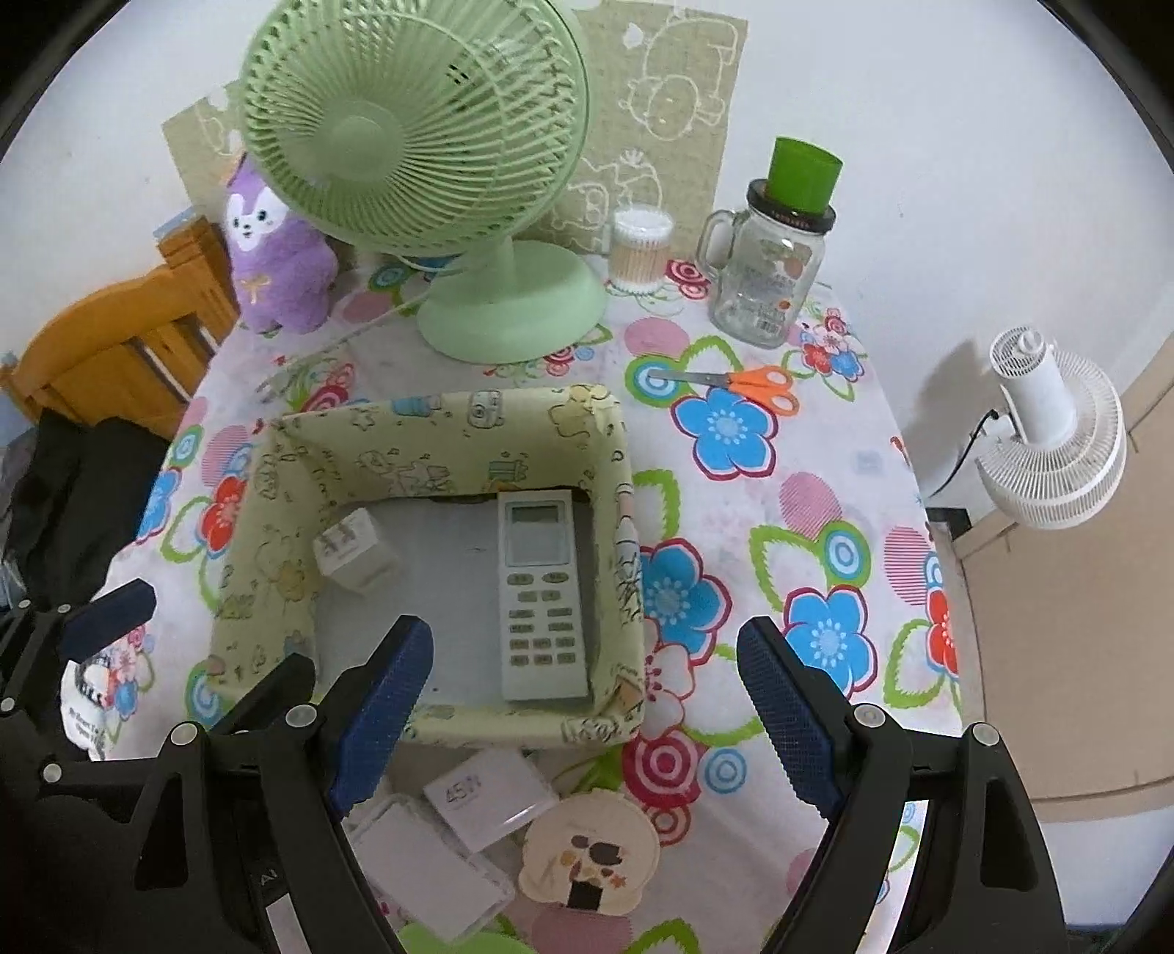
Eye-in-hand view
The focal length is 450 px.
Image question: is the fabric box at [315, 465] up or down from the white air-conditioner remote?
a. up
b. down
a
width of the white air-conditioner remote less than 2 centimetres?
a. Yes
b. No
b
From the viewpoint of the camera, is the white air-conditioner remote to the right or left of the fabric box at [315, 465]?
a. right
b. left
a
